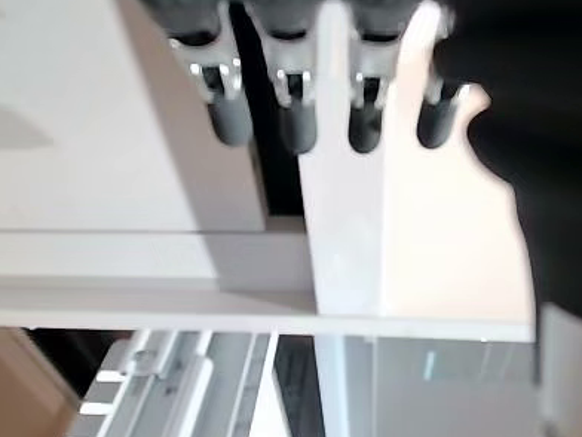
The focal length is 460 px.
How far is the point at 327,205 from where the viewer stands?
240 millimetres

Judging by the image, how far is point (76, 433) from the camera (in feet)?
1.225

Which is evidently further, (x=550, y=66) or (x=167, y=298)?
(x=167, y=298)

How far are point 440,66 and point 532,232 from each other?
0.092 ft

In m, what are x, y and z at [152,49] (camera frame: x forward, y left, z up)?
(0.248, 0.065, 0.079)

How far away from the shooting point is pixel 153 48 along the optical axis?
0.247 m

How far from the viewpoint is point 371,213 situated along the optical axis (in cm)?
23.9

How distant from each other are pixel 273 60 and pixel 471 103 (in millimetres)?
108

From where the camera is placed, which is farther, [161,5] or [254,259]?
[254,259]

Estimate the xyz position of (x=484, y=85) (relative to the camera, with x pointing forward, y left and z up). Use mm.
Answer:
(63, -26, 18)

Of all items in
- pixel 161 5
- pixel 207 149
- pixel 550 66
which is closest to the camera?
pixel 550 66

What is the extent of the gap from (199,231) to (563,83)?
0.267 meters

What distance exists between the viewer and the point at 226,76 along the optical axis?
5.72 inches

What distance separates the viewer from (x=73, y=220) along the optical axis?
317mm

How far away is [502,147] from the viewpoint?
0.064 m

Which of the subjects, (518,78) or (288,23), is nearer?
(518,78)

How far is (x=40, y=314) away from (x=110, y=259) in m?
0.066

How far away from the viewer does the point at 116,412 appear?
0.384m

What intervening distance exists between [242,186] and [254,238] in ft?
0.120

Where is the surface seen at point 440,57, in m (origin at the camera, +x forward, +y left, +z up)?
(0.070, -0.022, 0.023)

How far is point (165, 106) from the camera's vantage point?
0.262m

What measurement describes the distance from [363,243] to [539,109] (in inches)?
7.81

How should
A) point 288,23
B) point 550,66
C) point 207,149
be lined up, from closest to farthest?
point 550,66
point 288,23
point 207,149
